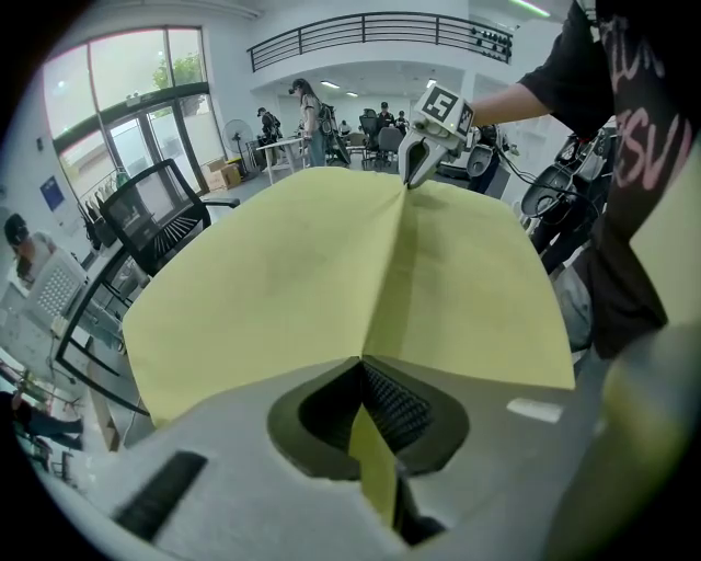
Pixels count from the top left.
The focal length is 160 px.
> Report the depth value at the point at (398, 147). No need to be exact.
8 feet
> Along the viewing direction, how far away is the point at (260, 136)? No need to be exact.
10 feet
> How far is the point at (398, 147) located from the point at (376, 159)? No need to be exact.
3 feet
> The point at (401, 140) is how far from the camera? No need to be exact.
8 feet
